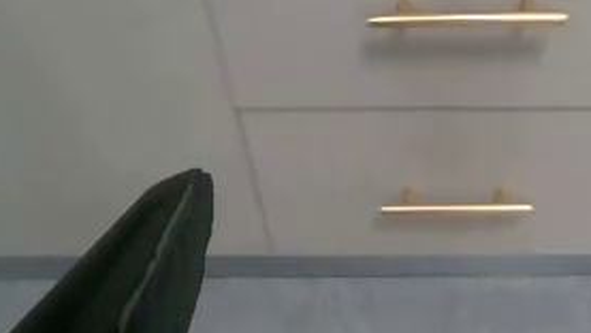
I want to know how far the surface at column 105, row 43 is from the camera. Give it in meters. 0.651m
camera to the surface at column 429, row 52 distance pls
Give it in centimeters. 61.3cm
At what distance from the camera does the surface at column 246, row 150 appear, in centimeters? 72.8cm
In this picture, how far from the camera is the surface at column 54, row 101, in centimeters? 70.8cm
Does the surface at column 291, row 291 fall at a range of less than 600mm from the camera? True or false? False
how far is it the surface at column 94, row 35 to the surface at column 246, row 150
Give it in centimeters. 17.4cm
